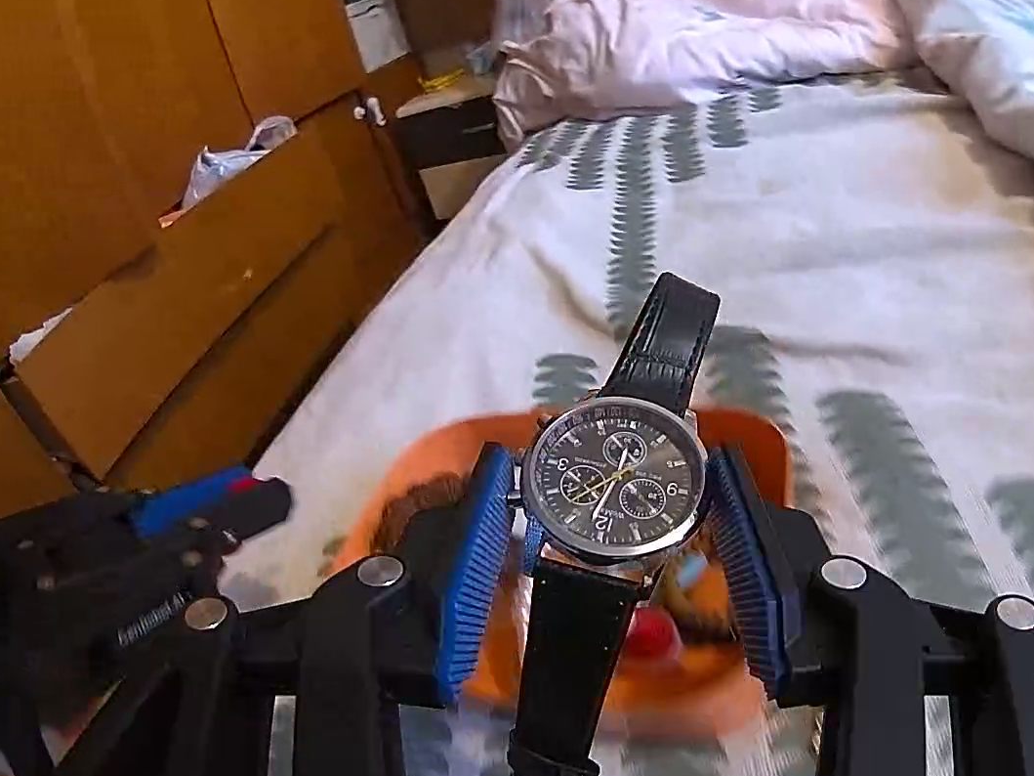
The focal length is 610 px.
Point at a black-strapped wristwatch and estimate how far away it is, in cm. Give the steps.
Pixel: (616, 472)
Opposite edges: (522, 500), (667, 559)
Span in pixels = √((667 - 522)² + (559 - 500)²) = 157 px
Physical span ≈ 2.9 cm
Distance = focal length · physical span / span in pixels = 610 · 2.9 / 157 = 11.3 cm
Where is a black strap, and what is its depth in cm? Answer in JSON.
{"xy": [578, 622], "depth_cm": 10.0}
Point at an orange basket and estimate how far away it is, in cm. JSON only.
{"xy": [703, 706], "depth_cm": 16.4}
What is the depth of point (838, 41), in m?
0.84
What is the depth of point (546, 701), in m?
0.10
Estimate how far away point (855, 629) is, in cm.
6.3
